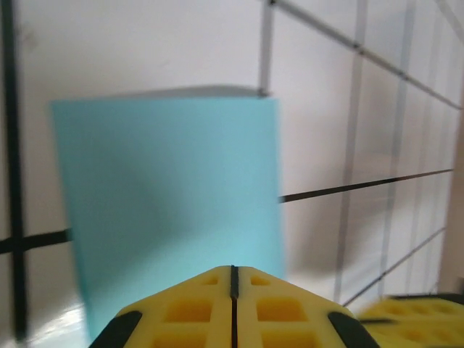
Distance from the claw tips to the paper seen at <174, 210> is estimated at 37 mm.
